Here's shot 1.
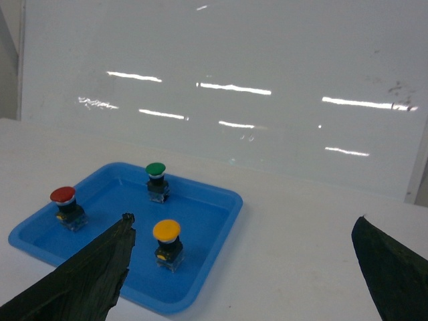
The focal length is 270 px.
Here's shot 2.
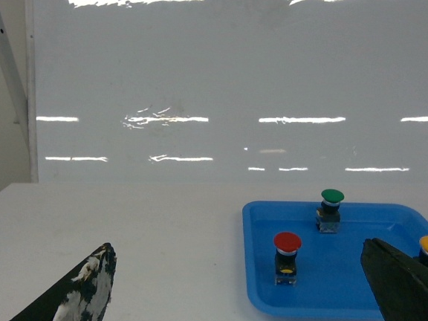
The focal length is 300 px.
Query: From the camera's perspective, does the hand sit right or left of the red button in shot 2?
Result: Left.
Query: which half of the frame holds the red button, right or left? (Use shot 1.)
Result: Left.
